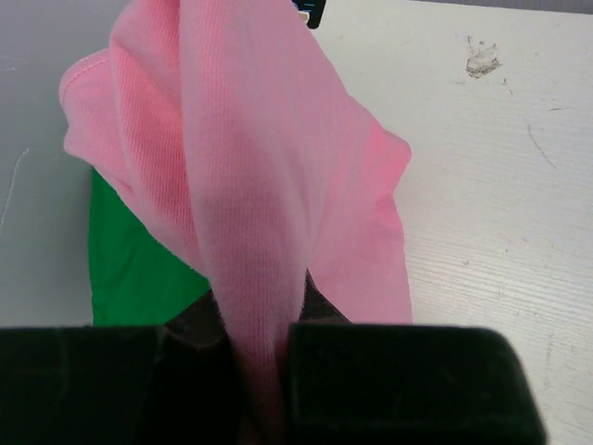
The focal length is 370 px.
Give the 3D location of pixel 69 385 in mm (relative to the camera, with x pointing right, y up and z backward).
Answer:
(-19, -14, -32)

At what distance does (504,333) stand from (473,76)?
213 millimetres

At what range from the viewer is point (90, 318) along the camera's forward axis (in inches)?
16.08

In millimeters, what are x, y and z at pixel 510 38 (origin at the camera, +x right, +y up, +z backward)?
(186, 158, -303)

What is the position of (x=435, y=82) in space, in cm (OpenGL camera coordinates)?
(12.7, 12.5, -31.6)

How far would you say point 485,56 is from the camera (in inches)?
12.08

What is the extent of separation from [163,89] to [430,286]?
0.863ft

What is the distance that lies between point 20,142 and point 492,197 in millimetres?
384

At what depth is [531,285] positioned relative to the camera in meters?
0.280

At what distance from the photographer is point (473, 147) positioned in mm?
302

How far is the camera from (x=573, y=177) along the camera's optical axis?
0.920 feet

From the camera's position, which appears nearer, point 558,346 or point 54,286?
point 558,346

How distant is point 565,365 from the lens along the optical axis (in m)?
0.269

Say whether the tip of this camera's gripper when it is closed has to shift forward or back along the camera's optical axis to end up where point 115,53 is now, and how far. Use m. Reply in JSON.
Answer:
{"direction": "back", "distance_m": 0.047}

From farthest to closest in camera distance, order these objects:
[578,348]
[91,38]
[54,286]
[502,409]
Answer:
[54,286]
[91,38]
[578,348]
[502,409]

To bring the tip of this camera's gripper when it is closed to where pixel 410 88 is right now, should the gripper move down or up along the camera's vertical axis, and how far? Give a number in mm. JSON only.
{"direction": "up", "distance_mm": 139}

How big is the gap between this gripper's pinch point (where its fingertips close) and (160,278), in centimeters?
20.2

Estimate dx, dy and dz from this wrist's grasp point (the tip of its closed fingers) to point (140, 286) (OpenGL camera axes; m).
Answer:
(-0.128, -0.038, -0.174)

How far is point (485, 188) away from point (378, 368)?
30.8cm

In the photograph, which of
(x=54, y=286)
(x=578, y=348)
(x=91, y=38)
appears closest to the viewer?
(x=578, y=348)

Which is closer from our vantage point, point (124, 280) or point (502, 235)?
point (502, 235)

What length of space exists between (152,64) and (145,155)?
0.027m

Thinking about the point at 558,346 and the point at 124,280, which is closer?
the point at 558,346

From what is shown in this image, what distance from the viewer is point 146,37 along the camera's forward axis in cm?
10.3

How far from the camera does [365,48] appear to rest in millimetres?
335

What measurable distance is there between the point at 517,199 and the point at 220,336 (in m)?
0.296

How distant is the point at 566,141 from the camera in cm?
28.4
